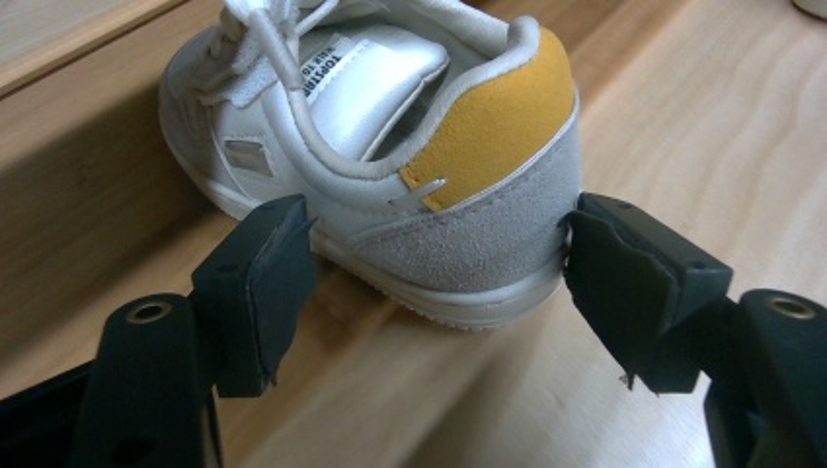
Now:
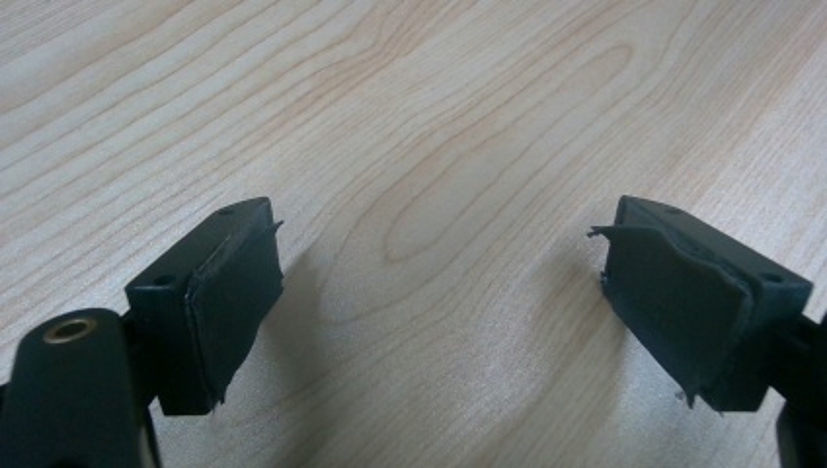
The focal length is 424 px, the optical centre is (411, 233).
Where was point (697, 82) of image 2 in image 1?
out of view
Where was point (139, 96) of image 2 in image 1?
out of view
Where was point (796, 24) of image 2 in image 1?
out of view
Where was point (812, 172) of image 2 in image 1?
out of view
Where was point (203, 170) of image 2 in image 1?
out of view
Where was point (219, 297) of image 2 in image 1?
on the gripper
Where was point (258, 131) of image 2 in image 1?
out of view
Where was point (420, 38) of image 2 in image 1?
out of view
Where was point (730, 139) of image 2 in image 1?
out of view
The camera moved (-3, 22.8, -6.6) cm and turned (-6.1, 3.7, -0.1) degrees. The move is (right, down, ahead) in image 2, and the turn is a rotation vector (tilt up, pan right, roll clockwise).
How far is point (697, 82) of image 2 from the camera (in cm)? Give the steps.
Match in image 1: out of view, so can't triangulate
Depth by eye: about 12.9 cm
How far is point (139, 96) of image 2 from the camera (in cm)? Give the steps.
Match in image 1: out of view, so can't triangulate
Depth by eye: about 12.6 cm
